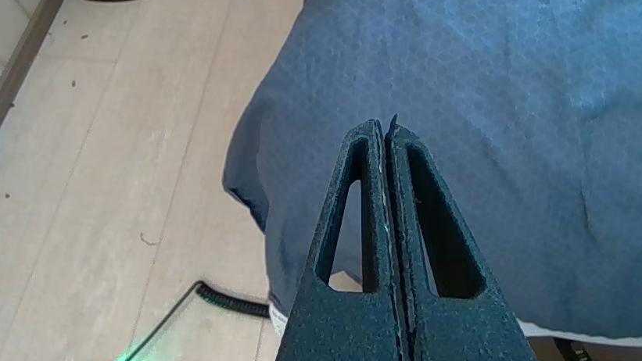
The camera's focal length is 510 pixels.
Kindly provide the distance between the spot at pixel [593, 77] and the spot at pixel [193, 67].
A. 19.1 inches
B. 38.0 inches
B
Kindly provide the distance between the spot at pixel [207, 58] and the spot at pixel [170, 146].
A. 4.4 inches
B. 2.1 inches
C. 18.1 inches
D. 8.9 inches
D
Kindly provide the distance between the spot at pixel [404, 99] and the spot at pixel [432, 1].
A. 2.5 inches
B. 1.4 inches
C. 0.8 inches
A
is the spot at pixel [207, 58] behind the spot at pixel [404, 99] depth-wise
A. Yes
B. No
A
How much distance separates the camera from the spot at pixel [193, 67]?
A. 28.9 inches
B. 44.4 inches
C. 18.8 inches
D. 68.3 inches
B
